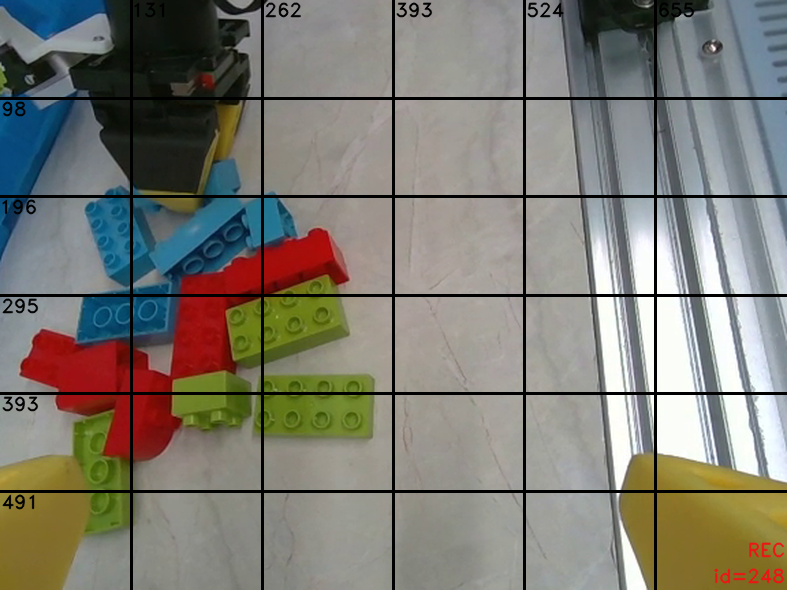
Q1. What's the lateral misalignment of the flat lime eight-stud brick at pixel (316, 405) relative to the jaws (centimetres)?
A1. 1.7 centimetres to the left.

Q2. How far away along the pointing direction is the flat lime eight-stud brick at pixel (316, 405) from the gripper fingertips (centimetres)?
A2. Approx. 15.6 centimetres.

